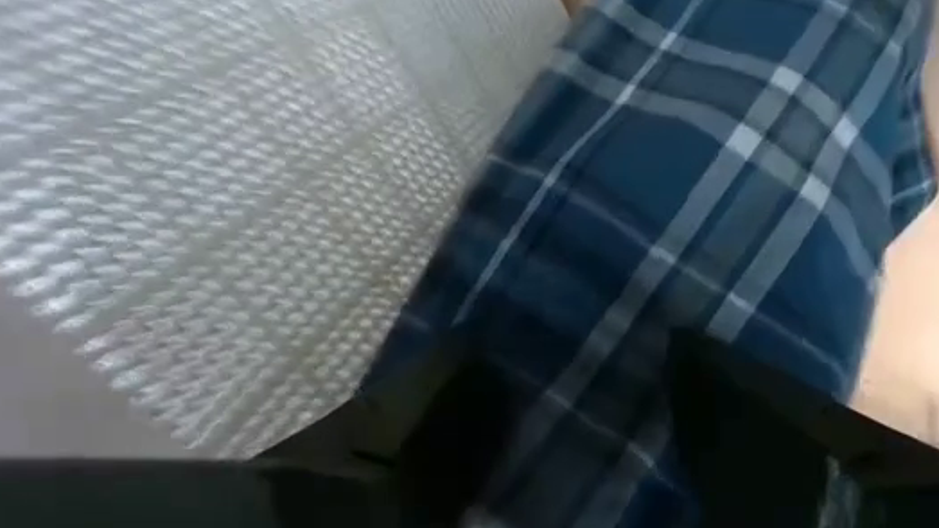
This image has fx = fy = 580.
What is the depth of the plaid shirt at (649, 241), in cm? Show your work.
True span: about 9.1 cm
Endpoints: (490, 153), (859, 357)
Apparent span = sqrt((859 - 490)^2 + (357 - 153)^2) = 422 px
Distance = focal length * true span / apparent span = 580 * 9.1 / 422 = 12.5 cm
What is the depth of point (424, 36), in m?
0.169
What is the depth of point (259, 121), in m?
0.127
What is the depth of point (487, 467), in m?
0.105
